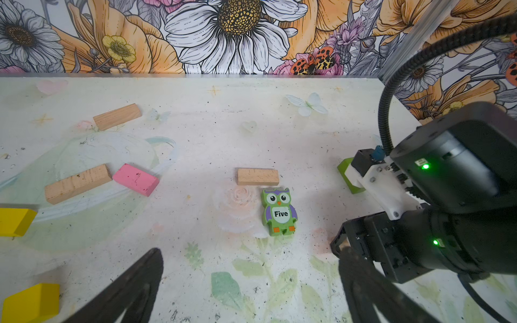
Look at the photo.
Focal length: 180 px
Looking at this frame, how far are the fingertips from the owl block near column 279, row 213? -> Approximately 20.6 centimeters.
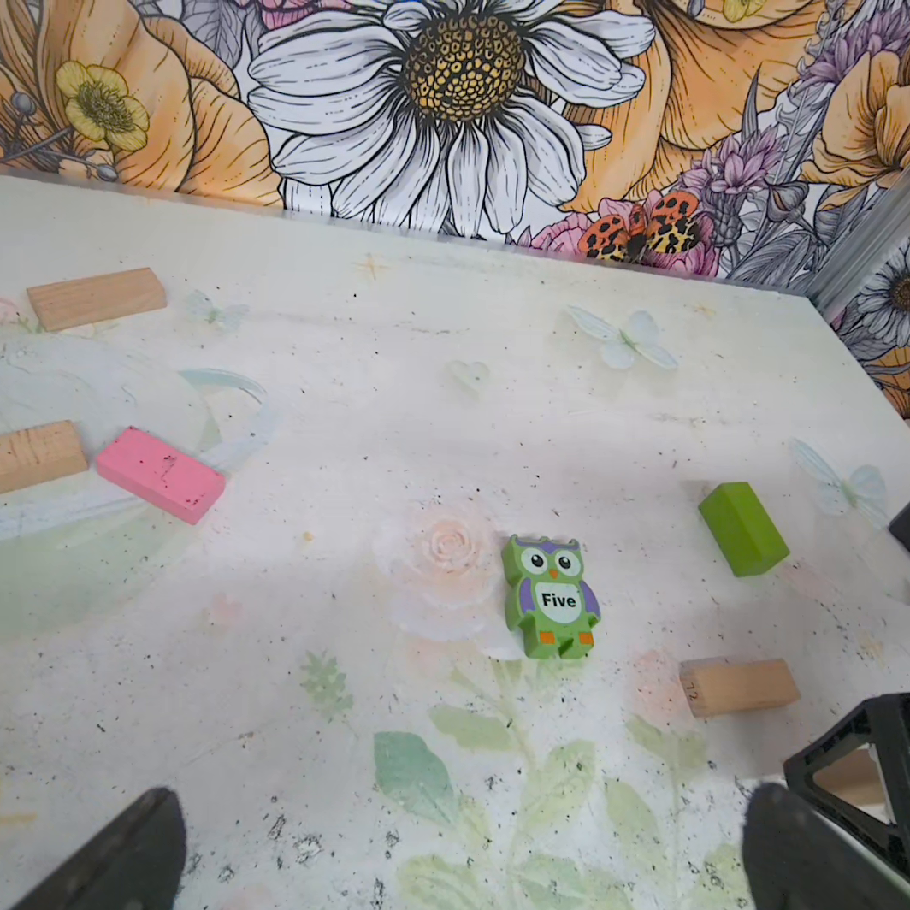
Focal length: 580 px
Looking at this frame, how far are the fingertips from the lime-green bar near column 742, row 528? -> Approximately 38.5 centimeters.
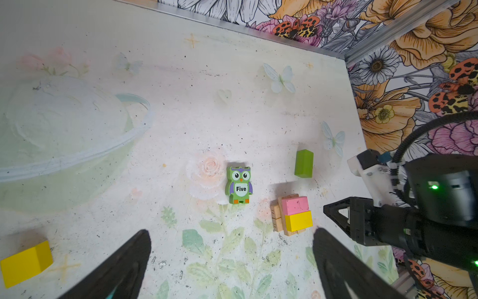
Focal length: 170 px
Looking at this frame, how far are the fingertips from the lime-green bar near column 304, row 163? -> Approximately 36.1 centimeters.
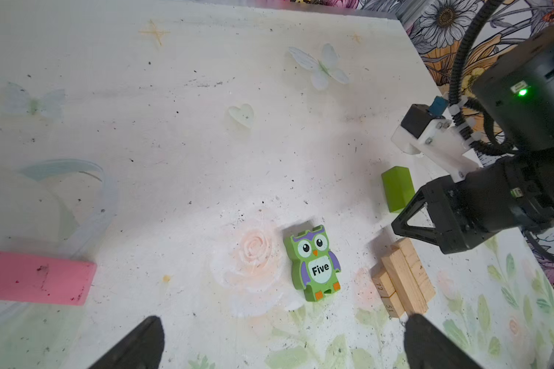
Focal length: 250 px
Looking at this frame, how far are the fingertips from the owl block near column 314, row 268? -> Approximately 18.2 centimeters.
